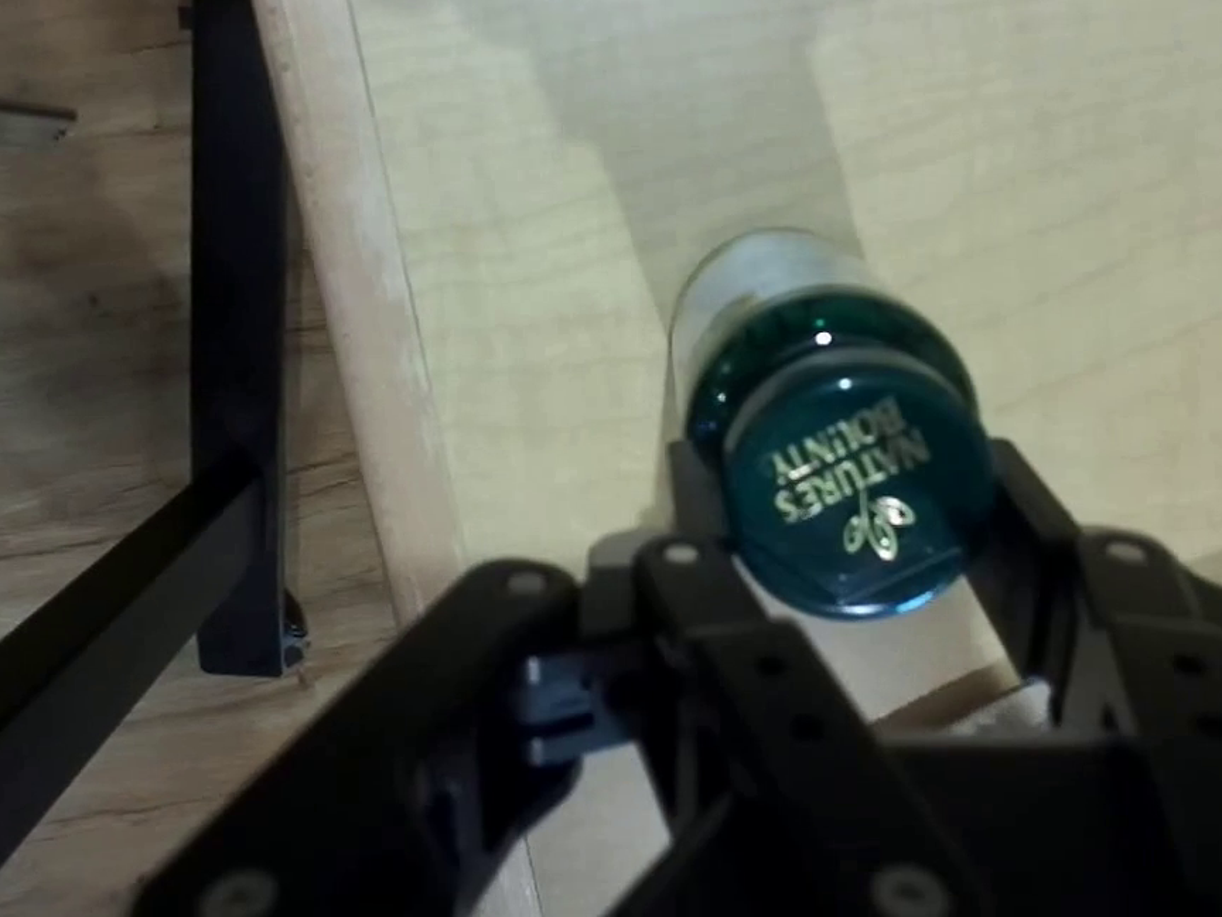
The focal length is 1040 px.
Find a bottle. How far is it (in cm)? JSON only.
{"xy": [819, 381], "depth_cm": 14.9}
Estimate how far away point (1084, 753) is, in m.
0.10
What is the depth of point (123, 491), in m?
1.04
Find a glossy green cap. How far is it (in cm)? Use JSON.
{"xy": [857, 459], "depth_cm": 14.9}
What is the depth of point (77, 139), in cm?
96.3
